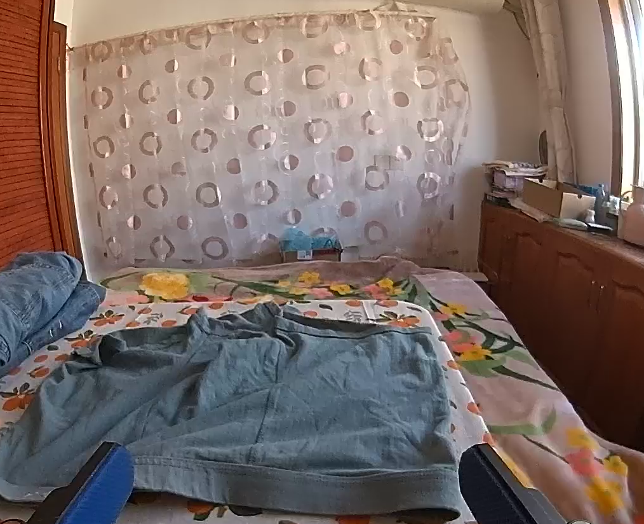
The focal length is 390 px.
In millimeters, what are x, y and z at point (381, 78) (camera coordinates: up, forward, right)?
(1054, 2059, 342)

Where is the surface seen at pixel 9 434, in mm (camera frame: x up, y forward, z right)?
(-111, 195, -224)

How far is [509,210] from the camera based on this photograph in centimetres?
189.8

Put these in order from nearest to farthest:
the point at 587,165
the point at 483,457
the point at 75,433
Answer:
the point at 483,457 < the point at 75,433 < the point at 587,165

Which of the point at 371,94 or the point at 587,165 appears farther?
the point at 371,94

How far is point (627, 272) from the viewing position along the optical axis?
103.2cm

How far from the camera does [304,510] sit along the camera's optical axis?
0.164 m

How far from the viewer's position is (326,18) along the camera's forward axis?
1.976 meters

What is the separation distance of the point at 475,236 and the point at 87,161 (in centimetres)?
242.0

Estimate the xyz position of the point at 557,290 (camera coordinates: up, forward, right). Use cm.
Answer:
(-7.5, 145.8, 100.1)

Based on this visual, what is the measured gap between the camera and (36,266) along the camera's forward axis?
1.367ft

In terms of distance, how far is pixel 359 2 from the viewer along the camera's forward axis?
1.968 metres

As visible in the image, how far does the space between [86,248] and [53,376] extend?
239.1cm

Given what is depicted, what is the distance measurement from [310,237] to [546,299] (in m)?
1.292

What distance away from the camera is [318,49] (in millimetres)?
2022

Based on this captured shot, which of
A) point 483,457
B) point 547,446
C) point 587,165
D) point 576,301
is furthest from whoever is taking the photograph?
point 587,165

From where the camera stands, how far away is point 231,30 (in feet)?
6.497

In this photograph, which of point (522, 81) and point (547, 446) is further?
point (522, 81)

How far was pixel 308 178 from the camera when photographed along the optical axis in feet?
7.245

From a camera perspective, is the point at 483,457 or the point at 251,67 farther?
the point at 251,67

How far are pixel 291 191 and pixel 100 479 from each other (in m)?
2.200

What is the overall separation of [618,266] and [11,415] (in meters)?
1.539

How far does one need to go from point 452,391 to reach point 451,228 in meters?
2.100
